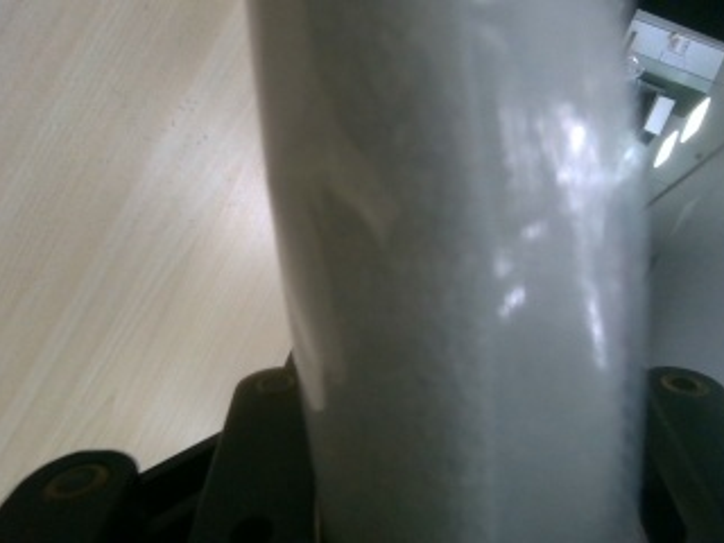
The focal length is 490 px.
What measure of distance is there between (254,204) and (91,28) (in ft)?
0.559

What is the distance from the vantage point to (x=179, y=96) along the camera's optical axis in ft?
0.772

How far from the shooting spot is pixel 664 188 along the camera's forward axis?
280.2cm

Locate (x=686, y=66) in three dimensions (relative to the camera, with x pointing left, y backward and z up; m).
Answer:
(-1.720, -2.449, 1.087)

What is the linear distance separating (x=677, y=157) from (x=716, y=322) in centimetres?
104.0

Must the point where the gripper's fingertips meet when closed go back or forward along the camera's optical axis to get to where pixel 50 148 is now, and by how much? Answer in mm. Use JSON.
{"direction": "forward", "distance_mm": 79}

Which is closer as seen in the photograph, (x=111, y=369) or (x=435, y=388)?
(x=435, y=388)

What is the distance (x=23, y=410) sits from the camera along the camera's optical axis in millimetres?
240

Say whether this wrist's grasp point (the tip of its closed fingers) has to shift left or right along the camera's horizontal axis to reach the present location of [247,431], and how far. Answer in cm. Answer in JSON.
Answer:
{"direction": "left", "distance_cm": 3.5}

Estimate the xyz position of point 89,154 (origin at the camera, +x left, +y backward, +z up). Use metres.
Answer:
(0.108, -0.205, 0.047)

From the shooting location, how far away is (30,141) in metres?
0.182

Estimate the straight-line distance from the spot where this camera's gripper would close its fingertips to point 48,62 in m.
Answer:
0.158

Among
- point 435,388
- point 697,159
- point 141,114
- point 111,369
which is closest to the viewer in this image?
point 435,388

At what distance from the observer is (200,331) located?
35.6cm

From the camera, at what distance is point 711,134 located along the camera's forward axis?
253.4 centimetres

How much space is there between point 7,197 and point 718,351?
8.951ft

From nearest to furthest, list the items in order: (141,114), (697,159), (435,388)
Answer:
(435,388) < (141,114) < (697,159)

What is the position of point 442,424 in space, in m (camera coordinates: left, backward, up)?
(-0.010, -0.061, -0.019)

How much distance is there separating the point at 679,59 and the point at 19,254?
3081mm

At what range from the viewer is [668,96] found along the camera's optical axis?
2559 millimetres

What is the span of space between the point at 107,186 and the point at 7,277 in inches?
2.03

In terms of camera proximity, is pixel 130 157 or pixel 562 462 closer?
pixel 562 462

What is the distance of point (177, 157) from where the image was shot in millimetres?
253

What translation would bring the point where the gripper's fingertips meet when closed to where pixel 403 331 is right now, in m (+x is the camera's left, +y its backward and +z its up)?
(0.013, 0.051, -0.001)

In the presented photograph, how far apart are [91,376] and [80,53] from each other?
0.166 metres

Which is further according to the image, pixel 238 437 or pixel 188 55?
pixel 188 55

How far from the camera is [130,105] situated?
212 millimetres
